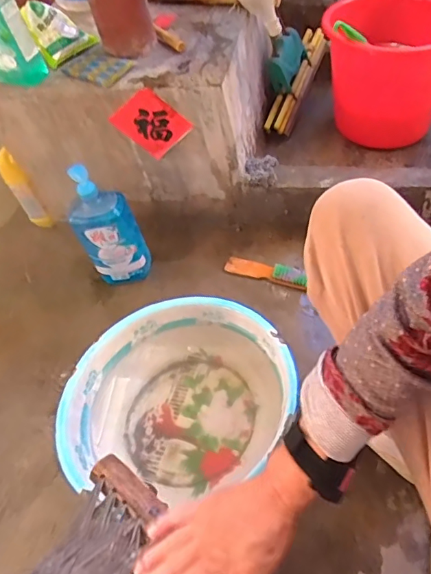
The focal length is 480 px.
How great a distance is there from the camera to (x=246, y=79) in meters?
1.081

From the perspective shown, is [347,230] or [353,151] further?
[353,151]

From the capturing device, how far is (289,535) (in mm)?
447

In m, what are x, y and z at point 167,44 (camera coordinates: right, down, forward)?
(-0.095, -0.509, 0.996)

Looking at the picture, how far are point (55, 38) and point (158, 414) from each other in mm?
772

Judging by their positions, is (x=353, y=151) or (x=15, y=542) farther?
(x=353, y=151)

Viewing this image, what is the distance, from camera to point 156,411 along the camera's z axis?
0.874 m

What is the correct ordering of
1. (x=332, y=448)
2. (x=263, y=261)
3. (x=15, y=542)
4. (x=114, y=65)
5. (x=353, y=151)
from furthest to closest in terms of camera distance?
(x=353, y=151)
(x=263, y=261)
(x=114, y=65)
(x=15, y=542)
(x=332, y=448)

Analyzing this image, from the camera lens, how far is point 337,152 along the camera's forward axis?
1.255m

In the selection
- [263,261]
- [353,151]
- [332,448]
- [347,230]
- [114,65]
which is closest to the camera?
[332,448]

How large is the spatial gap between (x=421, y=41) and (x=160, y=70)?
0.735 m

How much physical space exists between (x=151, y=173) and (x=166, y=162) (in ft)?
0.166

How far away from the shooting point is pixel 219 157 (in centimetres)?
100.7

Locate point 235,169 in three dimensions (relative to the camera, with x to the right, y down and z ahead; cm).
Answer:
(4.8, -25.7, 102.5)

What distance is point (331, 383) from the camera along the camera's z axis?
1.398 ft

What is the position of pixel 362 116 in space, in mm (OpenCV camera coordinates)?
(371, -431, 1135)

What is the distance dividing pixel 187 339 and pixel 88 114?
0.489m

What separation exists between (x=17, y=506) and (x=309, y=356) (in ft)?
1.719

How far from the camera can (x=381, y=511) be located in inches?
28.42

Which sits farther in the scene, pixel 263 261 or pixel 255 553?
pixel 263 261

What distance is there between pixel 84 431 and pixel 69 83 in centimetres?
62.7

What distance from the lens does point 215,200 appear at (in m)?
1.111

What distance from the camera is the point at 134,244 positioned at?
1035 mm
